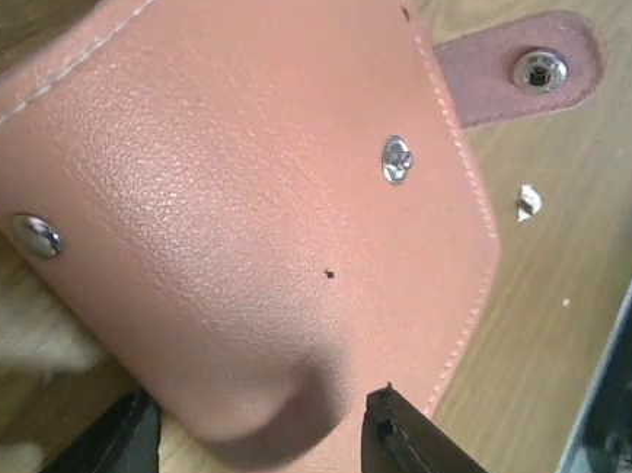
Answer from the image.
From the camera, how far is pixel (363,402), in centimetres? 10.6cm.
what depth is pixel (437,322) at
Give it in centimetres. 12.1cm.
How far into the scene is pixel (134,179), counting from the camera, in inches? 2.6in.
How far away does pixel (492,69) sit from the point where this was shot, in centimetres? 11.5cm.
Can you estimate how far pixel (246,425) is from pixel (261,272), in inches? 1.0in.
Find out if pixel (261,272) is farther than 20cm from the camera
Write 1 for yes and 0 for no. 0
